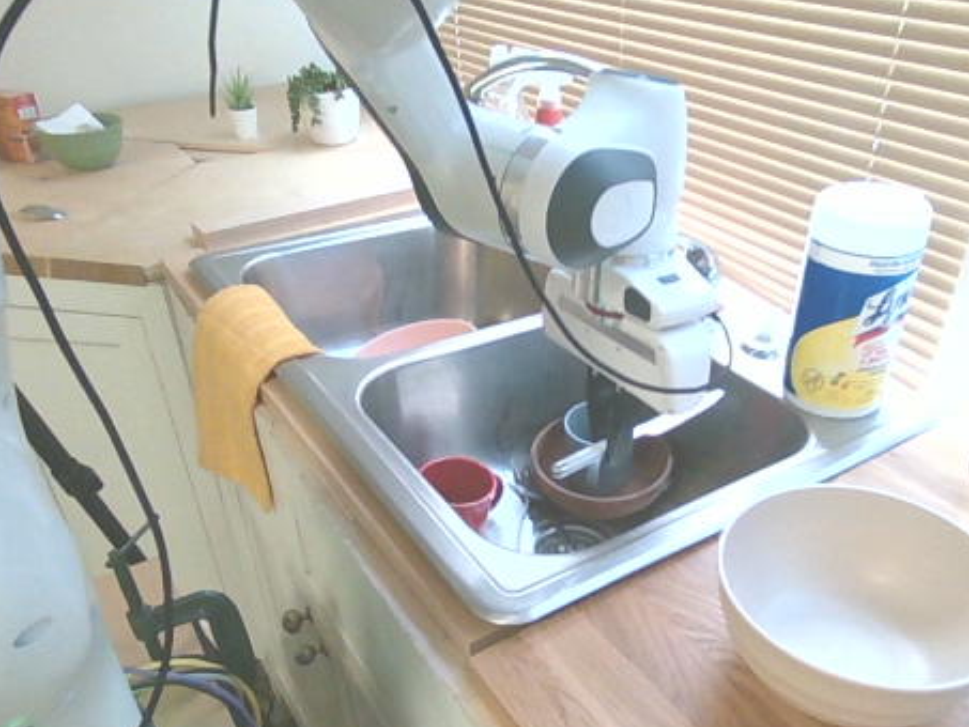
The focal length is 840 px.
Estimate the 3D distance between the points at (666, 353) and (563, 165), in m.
0.17
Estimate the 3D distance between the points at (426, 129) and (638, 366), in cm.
25.5
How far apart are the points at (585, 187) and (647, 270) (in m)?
0.13
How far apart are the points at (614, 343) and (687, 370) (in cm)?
8.1
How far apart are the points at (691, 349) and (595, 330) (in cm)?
10.8
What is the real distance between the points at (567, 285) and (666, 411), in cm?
16.0
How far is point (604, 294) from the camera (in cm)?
68.9
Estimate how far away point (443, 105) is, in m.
0.60
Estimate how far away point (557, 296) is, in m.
0.79
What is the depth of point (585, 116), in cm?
60.0
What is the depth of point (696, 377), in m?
0.69
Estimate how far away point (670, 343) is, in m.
0.67
